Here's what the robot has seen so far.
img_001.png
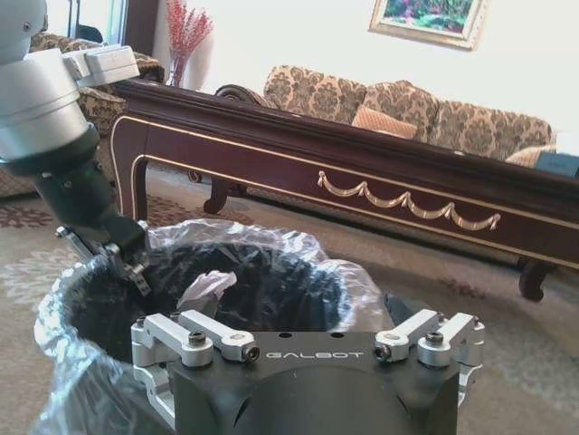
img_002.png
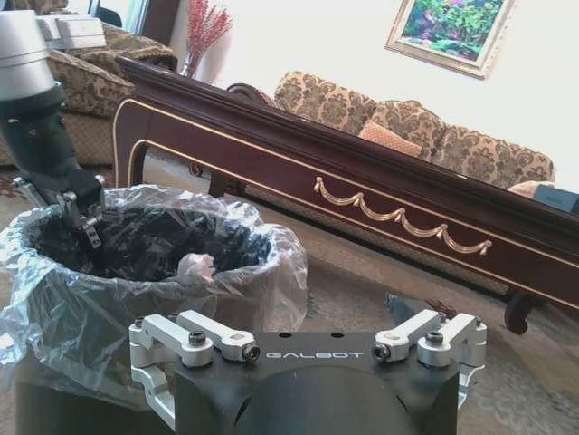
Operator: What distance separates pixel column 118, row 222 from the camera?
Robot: 0.39 metres
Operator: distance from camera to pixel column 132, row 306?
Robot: 0.22 metres
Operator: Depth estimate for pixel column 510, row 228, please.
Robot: 0.83 metres
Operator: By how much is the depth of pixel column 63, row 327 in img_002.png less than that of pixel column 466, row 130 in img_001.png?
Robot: 2.21 metres
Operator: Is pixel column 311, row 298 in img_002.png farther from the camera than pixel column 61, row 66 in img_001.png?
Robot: Yes
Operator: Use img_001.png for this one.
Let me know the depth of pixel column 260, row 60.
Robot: 2.94 metres
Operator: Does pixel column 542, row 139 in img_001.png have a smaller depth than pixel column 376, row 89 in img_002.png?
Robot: Yes
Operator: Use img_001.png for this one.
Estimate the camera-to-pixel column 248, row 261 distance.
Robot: 0.37 metres
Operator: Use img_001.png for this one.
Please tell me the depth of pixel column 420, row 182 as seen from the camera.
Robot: 0.87 metres
